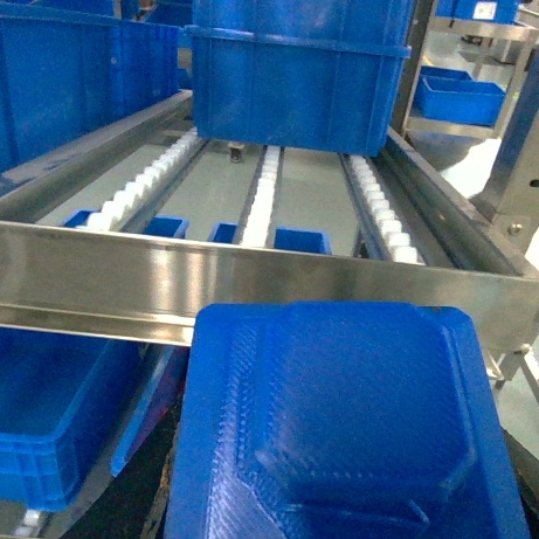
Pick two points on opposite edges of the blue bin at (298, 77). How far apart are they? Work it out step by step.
Real size ≈ 31.8 cm
Opposite edges: (193, 77), (399, 77)
Size in pixels = 399 - 193 = 206 px
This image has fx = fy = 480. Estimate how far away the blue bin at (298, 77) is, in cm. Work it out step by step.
Distance from the camera = focal length × real size / size in pixels = 480 × 31.8 / 206 = 74.1 cm
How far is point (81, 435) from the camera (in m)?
0.74
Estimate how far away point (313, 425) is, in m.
0.06
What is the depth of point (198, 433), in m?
0.07
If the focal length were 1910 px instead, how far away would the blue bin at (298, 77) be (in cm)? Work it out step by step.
Distance from the camera = focal length × real size / size in pixels = 1910 × 31.8 / 206 = 294.8 cm
